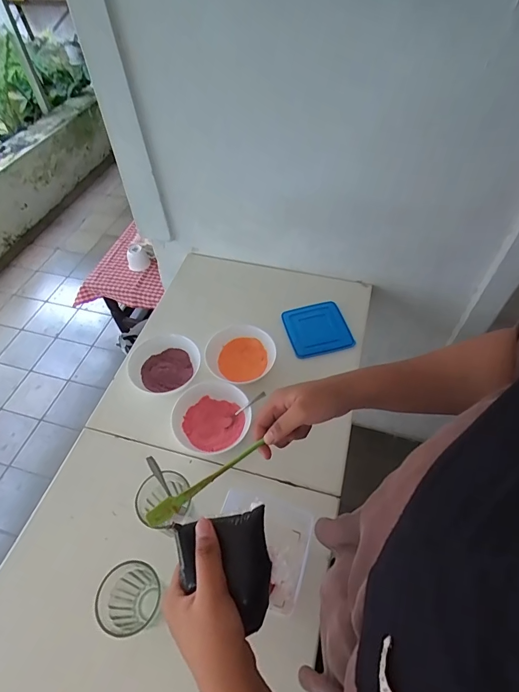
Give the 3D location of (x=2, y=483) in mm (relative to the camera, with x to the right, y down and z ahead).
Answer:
(-980, 523, 1443)

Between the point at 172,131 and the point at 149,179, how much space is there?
0.157 metres

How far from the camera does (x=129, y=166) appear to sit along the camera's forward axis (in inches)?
34.51

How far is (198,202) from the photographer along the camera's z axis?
35.90 inches

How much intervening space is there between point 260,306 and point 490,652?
3.047ft

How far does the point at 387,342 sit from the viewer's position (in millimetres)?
1114

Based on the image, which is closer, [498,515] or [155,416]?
[498,515]

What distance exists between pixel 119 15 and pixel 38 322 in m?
1.676

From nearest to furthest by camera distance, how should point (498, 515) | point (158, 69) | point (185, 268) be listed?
point (498, 515) → point (158, 69) → point (185, 268)

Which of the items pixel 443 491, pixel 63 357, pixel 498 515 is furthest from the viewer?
pixel 63 357

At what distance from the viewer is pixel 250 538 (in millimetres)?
349

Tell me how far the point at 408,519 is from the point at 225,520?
176mm

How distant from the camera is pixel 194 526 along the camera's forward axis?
347 millimetres

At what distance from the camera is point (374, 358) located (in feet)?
3.771

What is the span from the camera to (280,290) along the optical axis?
102.8 centimetres

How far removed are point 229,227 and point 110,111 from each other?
0.346m

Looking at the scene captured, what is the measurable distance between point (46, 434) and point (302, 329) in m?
1.266

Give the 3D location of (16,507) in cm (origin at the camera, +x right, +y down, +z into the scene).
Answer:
(-89.0, 59.0, 138.7)

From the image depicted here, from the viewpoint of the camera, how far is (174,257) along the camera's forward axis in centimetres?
109.3

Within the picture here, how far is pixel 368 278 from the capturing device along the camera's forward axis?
954 millimetres

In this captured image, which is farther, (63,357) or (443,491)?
(63,357)

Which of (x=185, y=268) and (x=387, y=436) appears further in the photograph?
(x=185, y=268)

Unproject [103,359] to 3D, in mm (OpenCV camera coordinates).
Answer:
(-750, 66, 1818)
